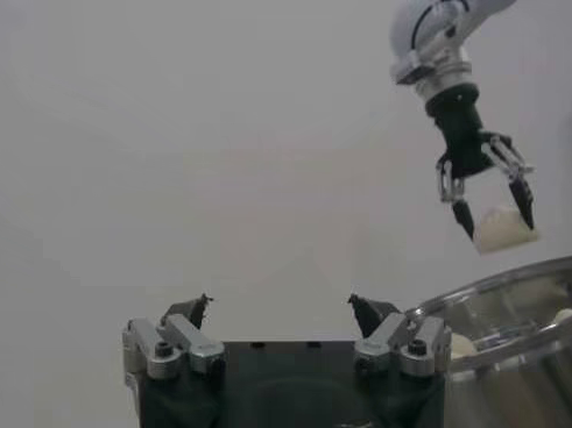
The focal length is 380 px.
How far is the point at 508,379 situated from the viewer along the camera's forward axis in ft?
0.905

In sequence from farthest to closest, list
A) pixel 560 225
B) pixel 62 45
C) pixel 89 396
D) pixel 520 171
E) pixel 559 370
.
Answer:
1. pixel 560 225
2. pixel 62 45
3. pixel 89 396
4. pixel 520 171
5. pixel 559 370

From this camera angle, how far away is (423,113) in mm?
898

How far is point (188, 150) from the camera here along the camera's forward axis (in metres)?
0.758

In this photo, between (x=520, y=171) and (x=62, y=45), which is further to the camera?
(x=62, y=45)

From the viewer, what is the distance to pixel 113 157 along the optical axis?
2.372 feet

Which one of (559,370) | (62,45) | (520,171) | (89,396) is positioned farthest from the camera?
(62,45)

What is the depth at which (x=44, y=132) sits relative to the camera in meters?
0.705

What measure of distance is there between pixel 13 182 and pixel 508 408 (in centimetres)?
79.9

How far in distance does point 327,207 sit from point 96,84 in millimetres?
532

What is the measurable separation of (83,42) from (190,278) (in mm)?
533

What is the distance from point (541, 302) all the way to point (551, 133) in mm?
688

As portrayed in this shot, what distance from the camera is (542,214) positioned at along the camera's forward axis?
90.3cm

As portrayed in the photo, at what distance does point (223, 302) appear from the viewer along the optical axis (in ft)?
2.330

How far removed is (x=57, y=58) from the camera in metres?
0.739

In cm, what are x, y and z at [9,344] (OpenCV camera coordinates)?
(-48.0, 22.8, 62.7)

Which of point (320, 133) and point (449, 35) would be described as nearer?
point (449, 35)

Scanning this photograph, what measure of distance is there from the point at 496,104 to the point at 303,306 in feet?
2.248

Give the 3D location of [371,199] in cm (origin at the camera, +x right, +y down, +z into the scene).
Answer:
(17.6, -3.0, 81.8)

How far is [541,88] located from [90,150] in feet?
3.517

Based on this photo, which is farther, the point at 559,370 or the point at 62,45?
the point at 62,45

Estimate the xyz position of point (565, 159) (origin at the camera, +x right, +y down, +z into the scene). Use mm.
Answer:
(667, -129, 958)

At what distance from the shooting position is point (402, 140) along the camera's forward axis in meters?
0.868
